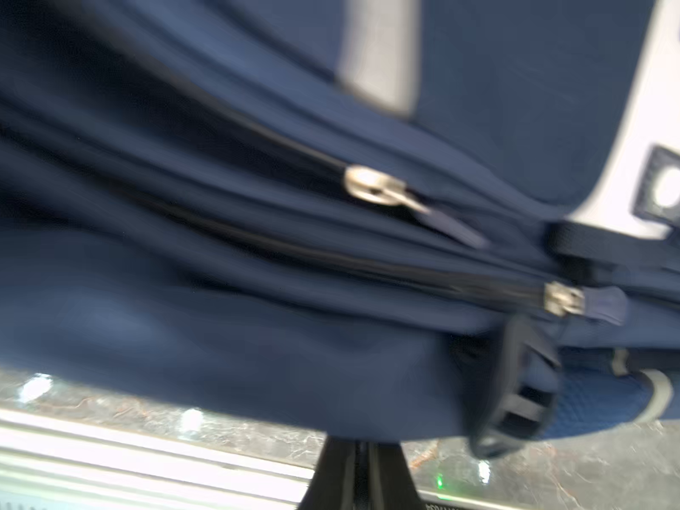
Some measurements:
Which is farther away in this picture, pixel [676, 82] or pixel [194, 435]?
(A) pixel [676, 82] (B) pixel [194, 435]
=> (B)
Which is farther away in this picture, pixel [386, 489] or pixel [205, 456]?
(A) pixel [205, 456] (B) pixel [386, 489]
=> (A)
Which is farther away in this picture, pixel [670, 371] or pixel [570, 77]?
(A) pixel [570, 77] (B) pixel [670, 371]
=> (B)
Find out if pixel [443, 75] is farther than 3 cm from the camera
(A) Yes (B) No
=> (A)
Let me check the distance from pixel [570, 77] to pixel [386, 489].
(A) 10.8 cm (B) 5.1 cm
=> (A)
